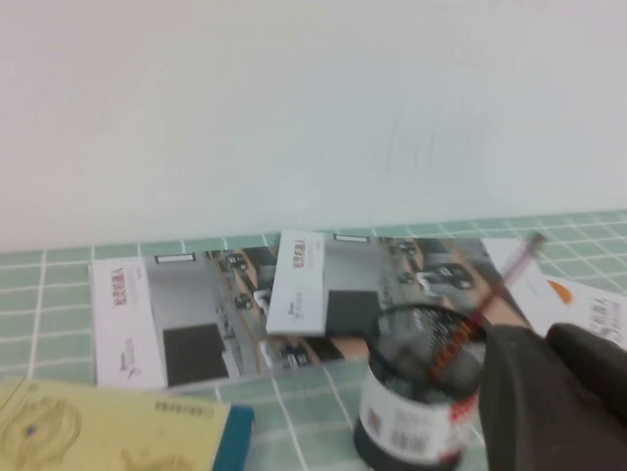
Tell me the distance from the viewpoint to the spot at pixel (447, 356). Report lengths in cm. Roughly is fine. I'd estimate 41 centimetres.
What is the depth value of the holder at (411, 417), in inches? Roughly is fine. The depth is 16 inches.
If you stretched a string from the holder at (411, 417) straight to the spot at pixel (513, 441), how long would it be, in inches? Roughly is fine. I get 13 inches.
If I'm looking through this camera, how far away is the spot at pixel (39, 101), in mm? That's 574 millimetres.
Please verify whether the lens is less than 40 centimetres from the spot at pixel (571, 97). nope
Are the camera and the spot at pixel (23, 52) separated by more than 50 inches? nope
